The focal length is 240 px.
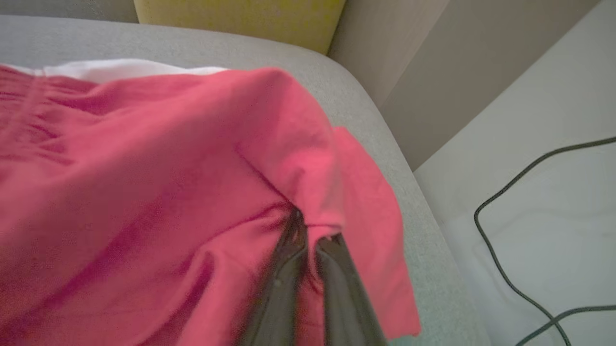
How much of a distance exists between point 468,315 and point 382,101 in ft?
0.946

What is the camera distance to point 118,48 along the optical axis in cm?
20.9

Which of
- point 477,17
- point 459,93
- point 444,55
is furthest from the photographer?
point 459,93

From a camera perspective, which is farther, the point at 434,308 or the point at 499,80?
the point at 499,80

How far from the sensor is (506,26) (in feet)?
0.883

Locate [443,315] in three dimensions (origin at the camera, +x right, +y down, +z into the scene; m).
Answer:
(0.095, 0.086, 0.162)

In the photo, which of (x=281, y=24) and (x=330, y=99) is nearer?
(x=330, y=99)

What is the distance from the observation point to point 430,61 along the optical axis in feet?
0.973

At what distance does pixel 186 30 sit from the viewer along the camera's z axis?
0.868ft

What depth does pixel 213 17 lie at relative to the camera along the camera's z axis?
0.311 m

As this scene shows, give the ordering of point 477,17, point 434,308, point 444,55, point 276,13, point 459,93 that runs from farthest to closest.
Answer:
point 459,93
point 276,13
point 444,55
point 477,17
point 434,308

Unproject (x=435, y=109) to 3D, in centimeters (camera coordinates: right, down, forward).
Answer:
(20.3, -13.2, 37.4)

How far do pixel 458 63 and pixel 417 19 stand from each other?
0.080 m

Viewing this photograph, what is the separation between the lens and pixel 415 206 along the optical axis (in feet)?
0.698

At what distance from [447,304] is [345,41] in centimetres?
41.3

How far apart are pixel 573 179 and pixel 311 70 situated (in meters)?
0.351

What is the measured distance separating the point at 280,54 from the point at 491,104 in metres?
0.366

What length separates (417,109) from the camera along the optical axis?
1.204 feet

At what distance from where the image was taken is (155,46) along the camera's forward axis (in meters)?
0.228

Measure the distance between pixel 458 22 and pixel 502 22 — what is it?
2.44 inches

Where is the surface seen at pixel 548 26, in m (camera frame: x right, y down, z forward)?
(0.310, -0.214, 0.282)

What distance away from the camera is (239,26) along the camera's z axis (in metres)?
0.328

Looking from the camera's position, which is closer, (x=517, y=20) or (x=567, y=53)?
(x=517, y=20)
